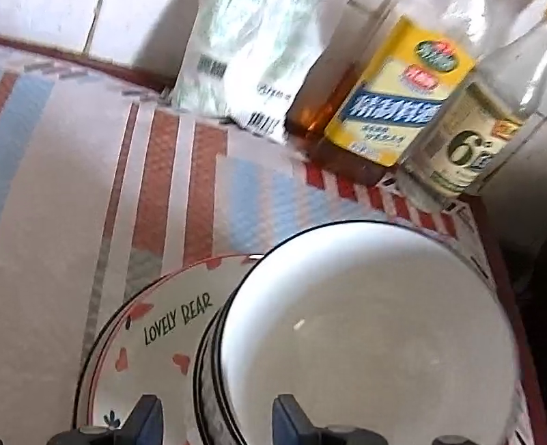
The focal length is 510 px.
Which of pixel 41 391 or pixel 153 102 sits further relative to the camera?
pixel 153 102

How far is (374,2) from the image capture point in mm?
381

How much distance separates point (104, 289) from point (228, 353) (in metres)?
0.14

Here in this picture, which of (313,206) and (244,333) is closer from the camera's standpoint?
(244,333)

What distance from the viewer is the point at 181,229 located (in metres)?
0.33

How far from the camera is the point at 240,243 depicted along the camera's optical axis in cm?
34.4

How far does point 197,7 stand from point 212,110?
8.6 centimetres

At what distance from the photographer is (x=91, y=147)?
336mm

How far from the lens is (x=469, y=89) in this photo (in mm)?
401

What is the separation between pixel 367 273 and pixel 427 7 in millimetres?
260

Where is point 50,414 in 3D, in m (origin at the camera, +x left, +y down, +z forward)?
(0.110, 0.094, 0.222)

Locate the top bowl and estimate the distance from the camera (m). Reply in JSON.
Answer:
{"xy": [366, 338], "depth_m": 0.186}

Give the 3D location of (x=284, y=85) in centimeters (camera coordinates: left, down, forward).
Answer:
(-1.0, -10.8, 39.2)

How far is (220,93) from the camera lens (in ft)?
1.25

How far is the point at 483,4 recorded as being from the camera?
337 millimetres

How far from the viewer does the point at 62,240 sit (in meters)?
0.28

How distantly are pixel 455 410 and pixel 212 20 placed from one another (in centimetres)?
30.9

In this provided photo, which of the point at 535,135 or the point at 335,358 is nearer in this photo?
the point at 335,358
